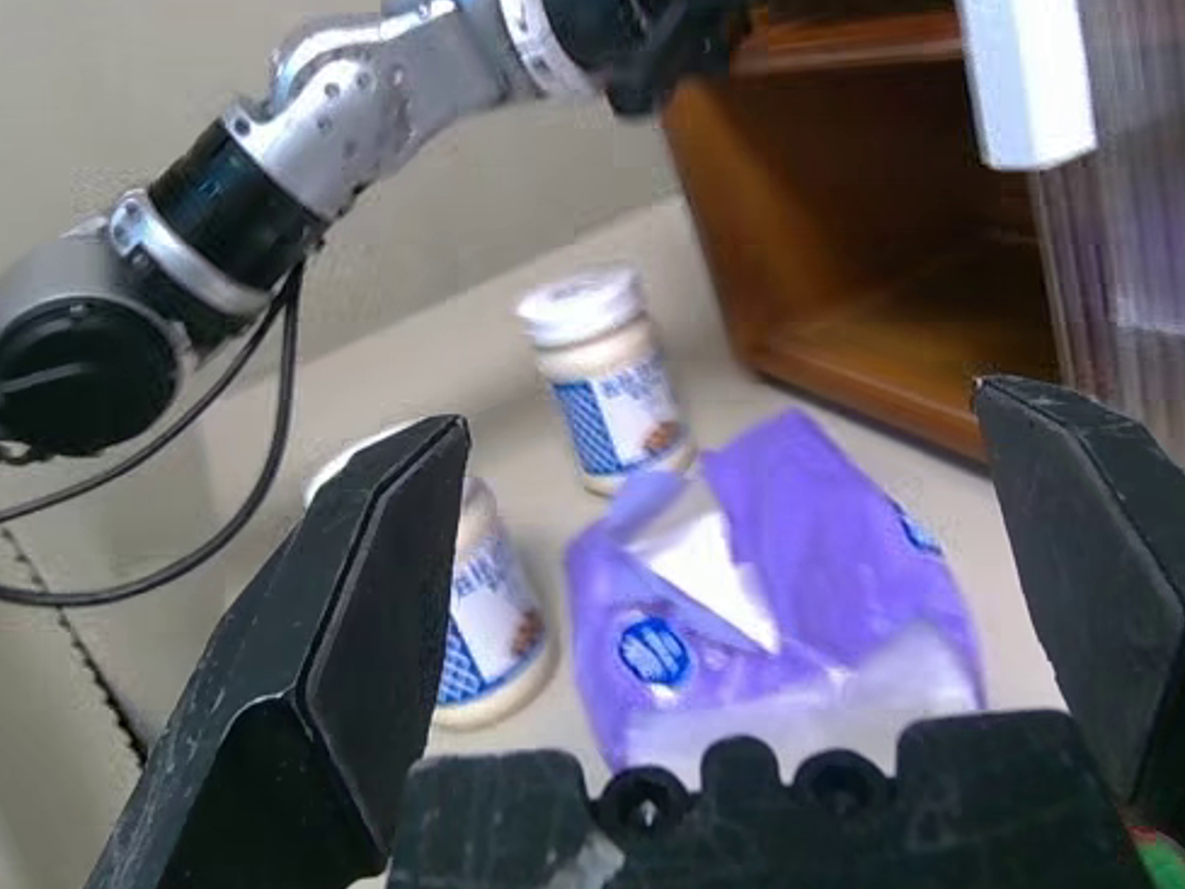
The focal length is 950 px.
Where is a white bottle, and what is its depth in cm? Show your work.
Pixel: (590, 325)
Endpoints: (557, 396), (662, 359)
Size in pixels = √((662 − 557)² + (396 − 359)²) = 111 px
Real size ≈ 5.0 cm
Distance = focal length × real size / size in pixels = 950 × 5.0 / 111 = 42.8 cm
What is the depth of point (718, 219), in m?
0.465
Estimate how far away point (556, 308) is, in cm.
40.2
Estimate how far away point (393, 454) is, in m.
0.092
